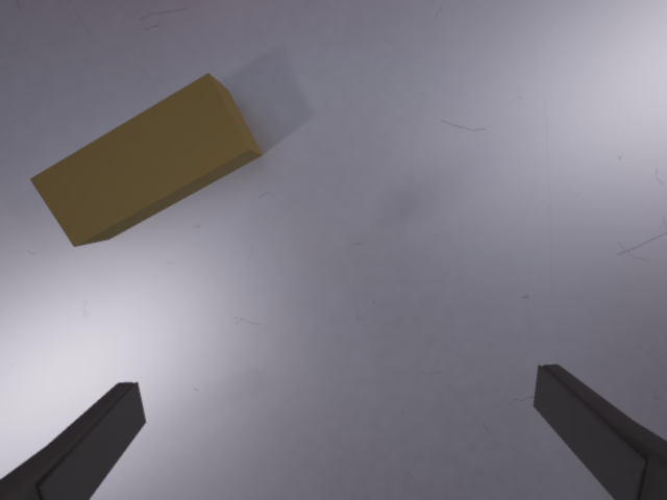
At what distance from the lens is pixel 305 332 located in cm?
15.8

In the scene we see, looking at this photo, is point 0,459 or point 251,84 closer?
point 251,84

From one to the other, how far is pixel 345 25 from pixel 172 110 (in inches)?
3.03

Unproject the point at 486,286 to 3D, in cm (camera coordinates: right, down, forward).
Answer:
(7.0, 1.7, 15.1)

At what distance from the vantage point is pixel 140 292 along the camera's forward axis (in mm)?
157

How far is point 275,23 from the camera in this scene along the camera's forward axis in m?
0.135

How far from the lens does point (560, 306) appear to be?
152mm

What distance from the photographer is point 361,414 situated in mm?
165

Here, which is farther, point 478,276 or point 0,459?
point 0,459

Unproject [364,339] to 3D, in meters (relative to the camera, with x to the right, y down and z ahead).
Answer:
(0.015, 0.043, 0.158)

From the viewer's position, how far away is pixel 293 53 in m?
0.136

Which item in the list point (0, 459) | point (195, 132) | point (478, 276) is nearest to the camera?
point (195, 132)

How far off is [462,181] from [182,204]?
125 millimetres

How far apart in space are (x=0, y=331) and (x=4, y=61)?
0.412 feet

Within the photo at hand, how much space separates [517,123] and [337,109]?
0.250 feet

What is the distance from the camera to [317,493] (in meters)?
0.174

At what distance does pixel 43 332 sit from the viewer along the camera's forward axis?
16.2 cm
